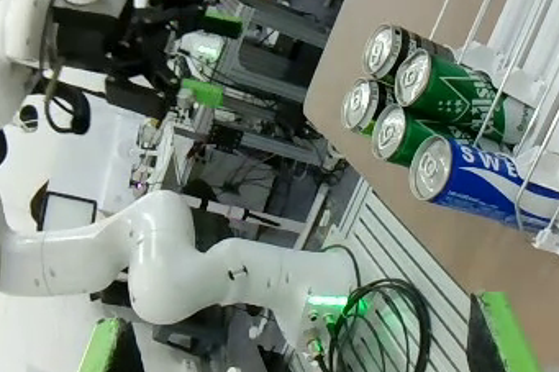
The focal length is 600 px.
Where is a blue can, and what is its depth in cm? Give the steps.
Location: (456, 176)
Opposite edges: (476, 214), (494, 153)
Size in pixels = sqrt((494 - 476)^2 + (214 - 153)^2) = 64 px
Actual size: about 5.0 cm
Distance = focal length * actual size / size in pixels = 600 * 5.0 / 64 = 46.9 cm
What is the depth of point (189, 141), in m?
2.89
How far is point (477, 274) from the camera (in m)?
0.58
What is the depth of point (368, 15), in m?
0.96
